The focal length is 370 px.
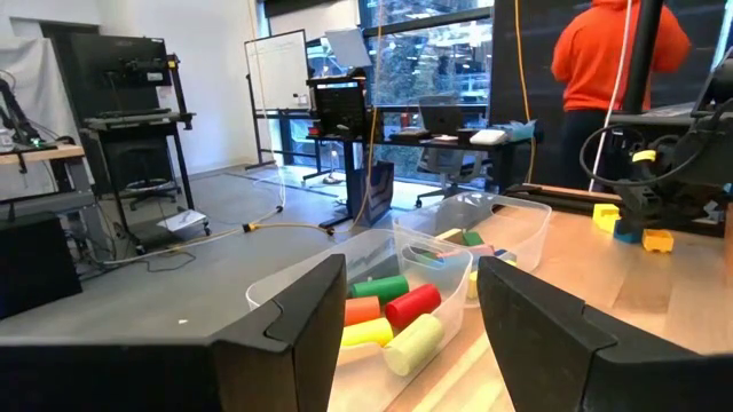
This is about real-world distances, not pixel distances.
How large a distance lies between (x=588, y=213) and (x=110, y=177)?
297.8cm

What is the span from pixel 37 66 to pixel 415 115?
3.334m

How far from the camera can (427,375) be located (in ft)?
1.080

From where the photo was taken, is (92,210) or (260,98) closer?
(92,210)

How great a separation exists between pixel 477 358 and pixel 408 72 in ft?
11.632

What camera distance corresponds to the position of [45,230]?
2.042 meters

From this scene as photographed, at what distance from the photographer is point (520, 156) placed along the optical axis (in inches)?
91.22

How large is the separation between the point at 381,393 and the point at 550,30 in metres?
3.065

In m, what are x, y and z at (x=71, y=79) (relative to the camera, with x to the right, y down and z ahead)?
(-2.754, -1.208, 3.387)

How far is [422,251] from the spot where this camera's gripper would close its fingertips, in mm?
322

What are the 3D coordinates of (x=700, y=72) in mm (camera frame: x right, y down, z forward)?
(2022, -841, 2245)

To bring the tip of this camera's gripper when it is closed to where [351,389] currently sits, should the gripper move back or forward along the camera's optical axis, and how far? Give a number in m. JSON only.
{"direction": "forward", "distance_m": 0.210}

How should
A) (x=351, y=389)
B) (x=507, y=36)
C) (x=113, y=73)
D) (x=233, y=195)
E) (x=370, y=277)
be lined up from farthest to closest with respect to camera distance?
(x=233, y=195) → (x=507, y=36) → (x=113, y=73) → (x=370, y=277) → (x=351, y=389)

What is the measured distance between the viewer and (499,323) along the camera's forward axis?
0.089 meters

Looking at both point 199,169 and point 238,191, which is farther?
point 199,169

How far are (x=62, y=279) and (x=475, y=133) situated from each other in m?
2.540

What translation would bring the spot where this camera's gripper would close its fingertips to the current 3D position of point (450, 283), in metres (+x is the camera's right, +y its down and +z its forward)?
(0.078, 0.060, 0.292)

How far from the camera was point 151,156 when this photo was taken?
116.62 inches

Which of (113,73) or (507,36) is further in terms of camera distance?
(507,36)

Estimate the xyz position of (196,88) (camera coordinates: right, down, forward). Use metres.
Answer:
(-2.039, -1.430, 4.337)

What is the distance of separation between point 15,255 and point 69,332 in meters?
0.550

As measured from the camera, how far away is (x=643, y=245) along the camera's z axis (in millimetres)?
558

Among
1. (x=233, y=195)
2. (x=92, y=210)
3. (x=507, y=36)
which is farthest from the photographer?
(x=233, y=195)

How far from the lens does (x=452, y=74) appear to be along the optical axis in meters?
3.316

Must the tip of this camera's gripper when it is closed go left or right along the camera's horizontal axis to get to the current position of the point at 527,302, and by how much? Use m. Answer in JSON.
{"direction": "right", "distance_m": 0.023}

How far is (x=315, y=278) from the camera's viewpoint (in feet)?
0.288

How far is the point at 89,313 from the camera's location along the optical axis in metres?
2.005
